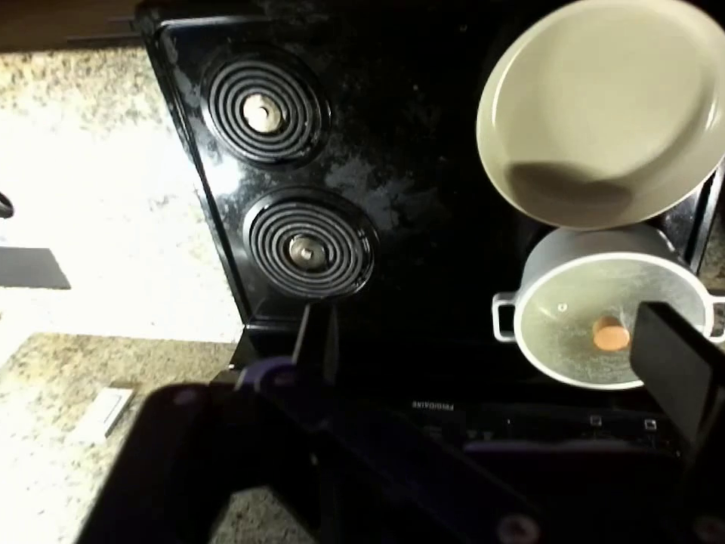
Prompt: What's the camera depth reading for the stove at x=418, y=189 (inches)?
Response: 31.4 in.

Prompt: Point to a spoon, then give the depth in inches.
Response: Not in view.

